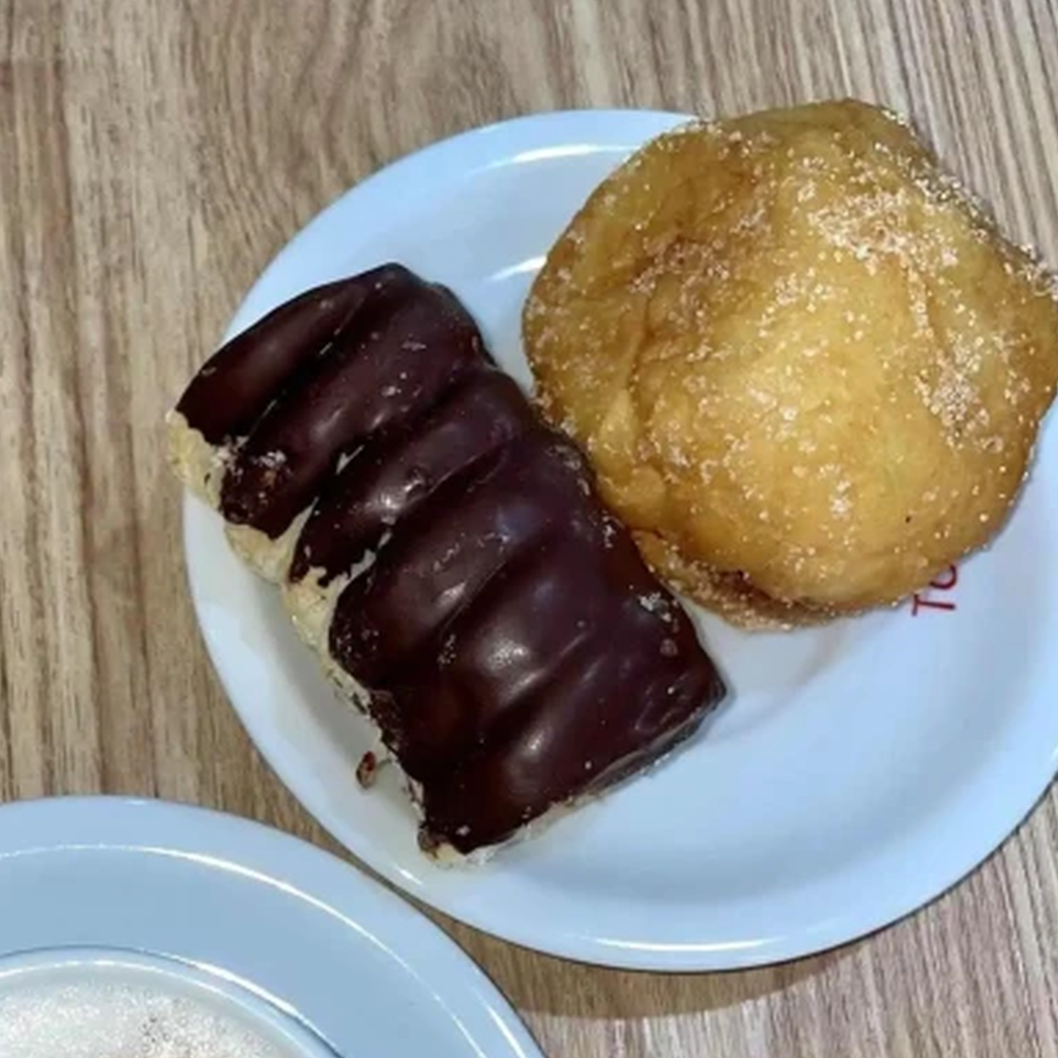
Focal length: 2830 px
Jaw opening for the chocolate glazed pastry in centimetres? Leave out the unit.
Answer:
5
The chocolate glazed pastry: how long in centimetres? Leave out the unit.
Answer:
9
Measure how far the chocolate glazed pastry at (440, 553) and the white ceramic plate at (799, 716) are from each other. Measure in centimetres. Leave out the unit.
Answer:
8
